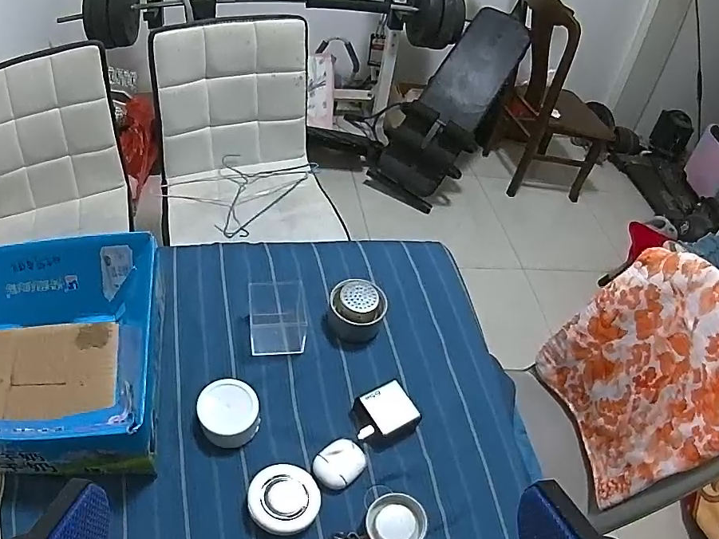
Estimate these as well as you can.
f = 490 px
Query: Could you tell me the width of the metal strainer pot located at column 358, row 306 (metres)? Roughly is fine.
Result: Somewhere near 0.07 metres.
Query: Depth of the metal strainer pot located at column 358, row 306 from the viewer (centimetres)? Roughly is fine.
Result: About 60 centimetres.
